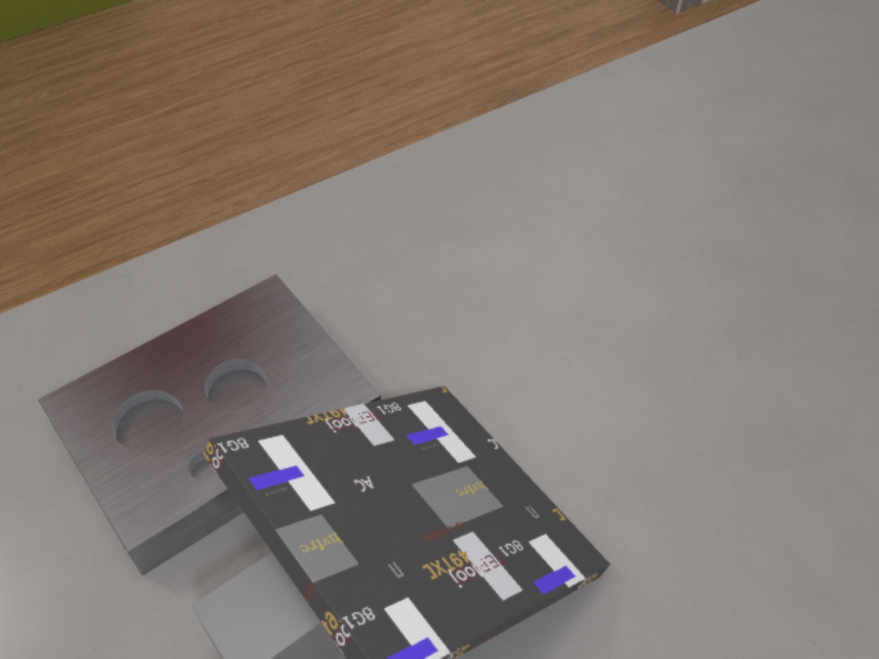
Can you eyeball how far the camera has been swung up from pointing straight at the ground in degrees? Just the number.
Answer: 37
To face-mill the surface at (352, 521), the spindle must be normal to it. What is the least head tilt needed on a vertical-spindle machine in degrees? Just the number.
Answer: 31
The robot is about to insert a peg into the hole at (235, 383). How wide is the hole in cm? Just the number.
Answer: 4.1
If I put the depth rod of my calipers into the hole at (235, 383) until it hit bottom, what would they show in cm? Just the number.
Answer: 1.3
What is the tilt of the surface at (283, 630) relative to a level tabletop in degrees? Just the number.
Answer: 0
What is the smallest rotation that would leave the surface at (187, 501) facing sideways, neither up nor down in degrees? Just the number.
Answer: 90
